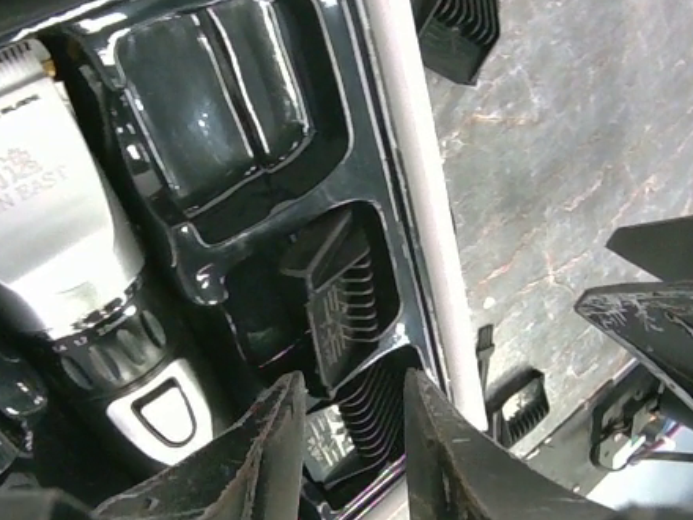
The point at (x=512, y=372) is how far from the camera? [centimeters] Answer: 37.3 cm
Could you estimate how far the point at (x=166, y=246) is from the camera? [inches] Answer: 6.0 in
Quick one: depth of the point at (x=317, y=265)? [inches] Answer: 6.6 in
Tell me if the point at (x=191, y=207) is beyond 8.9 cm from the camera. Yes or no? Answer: yes
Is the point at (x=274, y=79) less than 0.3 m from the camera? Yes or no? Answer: yes
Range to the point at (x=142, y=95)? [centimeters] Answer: 14.7 cm
